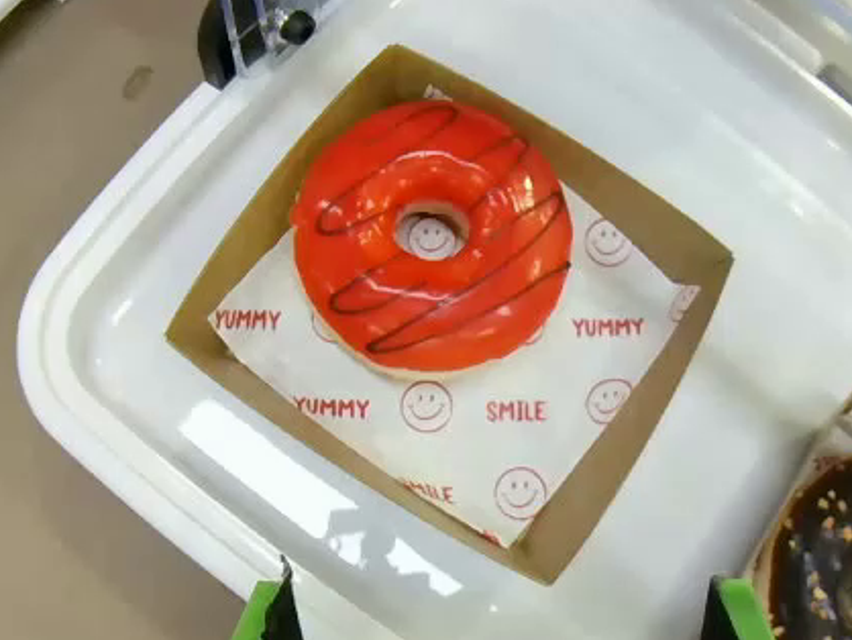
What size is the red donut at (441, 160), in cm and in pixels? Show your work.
True size ≈ 8.6 cm
Edge pixels: (300, 277), (561, 196)
Size in pixels = sqrt((561 - 300)^2 + (277 - 196)^2) = 273 px
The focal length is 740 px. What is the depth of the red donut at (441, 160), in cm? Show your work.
Distance = focal length * true size / size in pixels = 740 * 8.6 / 273 = 23.3 cm
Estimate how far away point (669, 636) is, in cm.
24.3
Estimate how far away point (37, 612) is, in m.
0.225
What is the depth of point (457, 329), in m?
0.224
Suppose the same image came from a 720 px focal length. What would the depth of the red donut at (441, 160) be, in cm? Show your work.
Distance = focal length * true size / size in pixels = 720 * 8.6 / 273 = 22.7 cm
